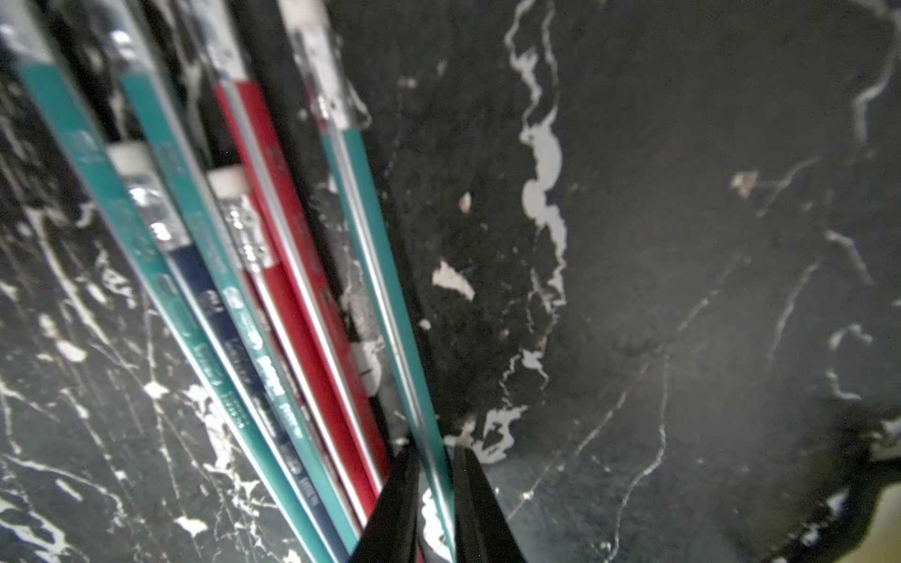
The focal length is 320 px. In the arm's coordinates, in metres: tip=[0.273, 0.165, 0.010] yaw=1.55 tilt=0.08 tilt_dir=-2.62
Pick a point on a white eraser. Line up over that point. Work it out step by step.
White eraser: pixel (226, 178)
Going straight down, the gripper lands at: (439, 465)
Error right in the image ~ -0.042 m
Error up in the image ~ 0.077 m
Image right, in the arm's axes = (cos(yaw), sin(yaw)) = (cos(1.55), sin(1.55)) = (0.021, 1.000)
Image up, in the arm's axes = (-sin(yaw), cos(yaw)) = (-1.000, 0.021)
Move = error right * image right + error up * image up = -0.042 * (0.021, 1.000) + 0.077 * (-1.000, 0.021) = (-0.078, -0.040) m
Target = tip + move = (0.273, 0.165) + (-0.078, -0.040) = (0.195, 0.125) m
Distance to move = sqrt((-0.078)**2 + (-0.040)**2) = 0.088 m
Already lined up (within 0.02 m)? 0.088 >= 0.02, so no
